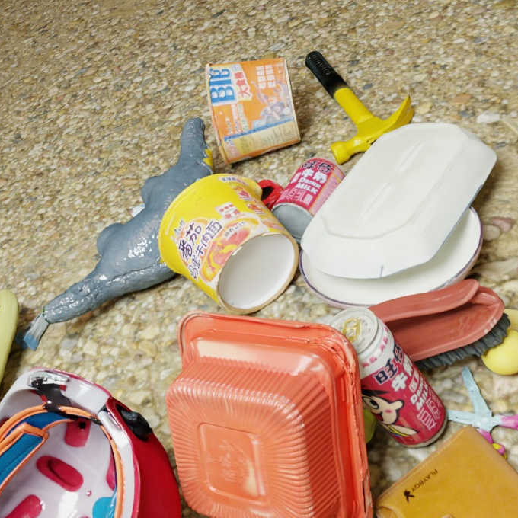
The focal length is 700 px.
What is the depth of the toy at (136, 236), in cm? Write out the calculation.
Endpoints: (204, 124), (48, 323)
True size ~ 32.5 cm
Apparent size = sqrt((204 - 48)**2 + (323 - 124)**2) = 253 px
Distance from the camera = focal length * true size / apparent size = 700 * 32.5 / 253 = 89.9 cm
